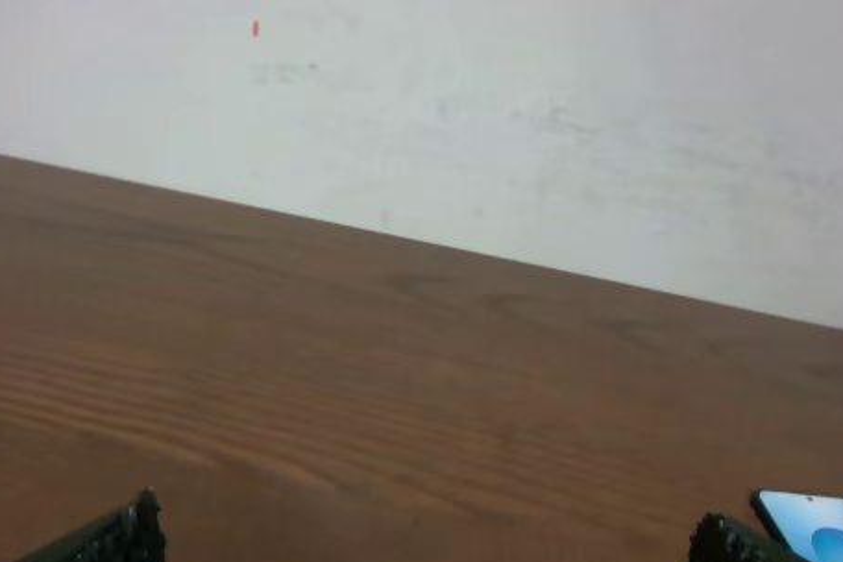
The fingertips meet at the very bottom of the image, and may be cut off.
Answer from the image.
How far the fingers are from the phone at column 827, row 527? -> About 36.3 cm.
